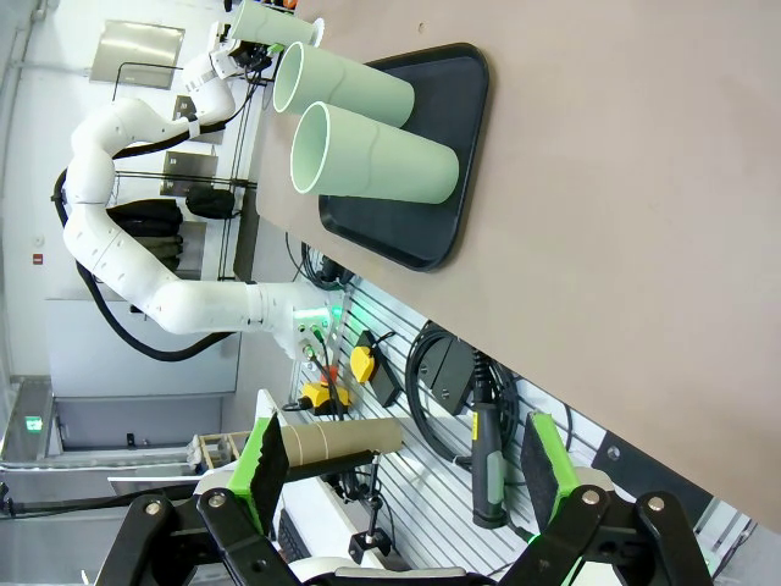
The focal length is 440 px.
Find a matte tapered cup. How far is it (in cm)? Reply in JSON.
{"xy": [345, 153], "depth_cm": 36.6}
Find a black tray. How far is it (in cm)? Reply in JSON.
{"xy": [413, 235], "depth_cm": 52.3}
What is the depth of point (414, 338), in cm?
75.3
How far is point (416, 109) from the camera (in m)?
0.514
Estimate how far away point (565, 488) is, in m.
0.098
